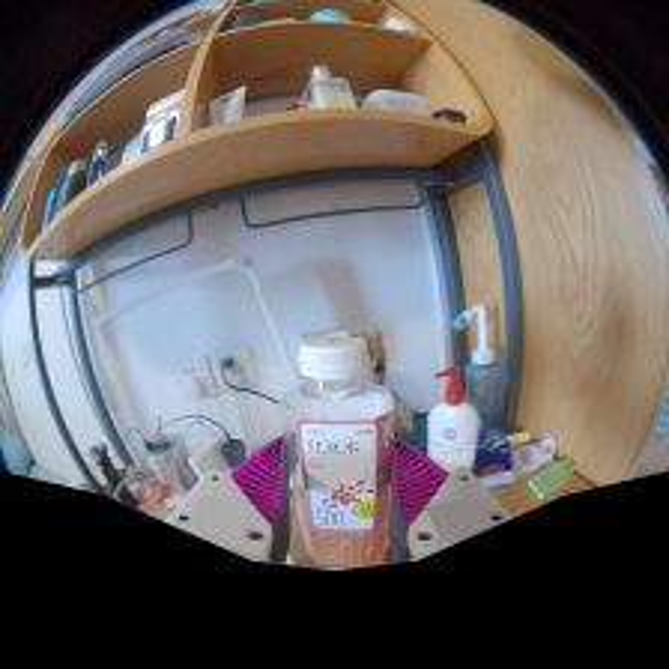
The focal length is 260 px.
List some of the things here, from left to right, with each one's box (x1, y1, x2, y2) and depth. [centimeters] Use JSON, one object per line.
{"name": "white wall socket", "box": [173, 355, 221, 400], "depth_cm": 45.9}
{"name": "white wall socket", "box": [224, 346, 260, 388], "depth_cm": 48.0}
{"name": "clear bottle with liquid", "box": [454, 305, 502, 436], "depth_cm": 38.2}

